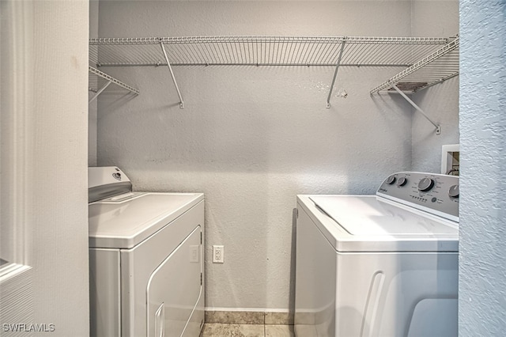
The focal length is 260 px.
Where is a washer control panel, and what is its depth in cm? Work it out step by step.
Position in the image: (424, 192)
Endpoints: (382, 183), (458, 199)
Apparent size = sqrt((458 - 382)**2 + (199 - 183)**2) = 78 px
Actual size ~ 34.5 cm
Distance = focal length * actual size / apparent size = 260 * 34.5 / 78 = 115.0 cm
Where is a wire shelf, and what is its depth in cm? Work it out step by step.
Position in the image: (263, 52)
Endpoints: (89, 49), (447, 43)
Apparent size = sqrt((447 - 89)**2 + (49 - 43)**2) = 358 px
Actual size ~ 226.0 cm
Distance = focal length * actual size / apparent size = 260 * 226.0 / 358 = 164.1 cm
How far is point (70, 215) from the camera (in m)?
0.70
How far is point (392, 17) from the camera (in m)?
1.65
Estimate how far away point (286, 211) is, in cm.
168.3
